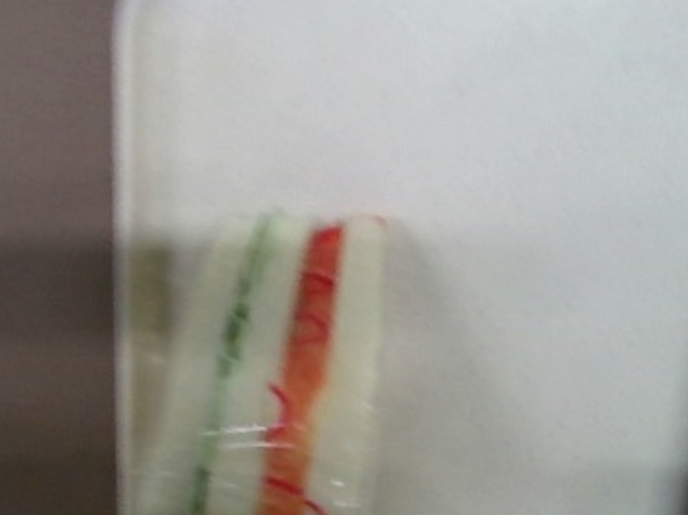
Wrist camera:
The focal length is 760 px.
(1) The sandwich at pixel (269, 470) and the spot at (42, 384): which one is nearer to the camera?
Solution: The sandwich at pixel (269, 470).
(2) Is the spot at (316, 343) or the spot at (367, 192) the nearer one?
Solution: The spot at (316, 343).
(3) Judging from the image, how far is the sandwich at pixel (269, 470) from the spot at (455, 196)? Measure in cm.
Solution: 9.9cm.
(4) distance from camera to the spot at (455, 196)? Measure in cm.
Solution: 22.0cm.
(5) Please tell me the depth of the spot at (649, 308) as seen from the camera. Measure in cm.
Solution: 22.3cm.
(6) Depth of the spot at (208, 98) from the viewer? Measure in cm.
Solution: 21.9cm.
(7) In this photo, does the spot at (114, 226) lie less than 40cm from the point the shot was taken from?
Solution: Yes.
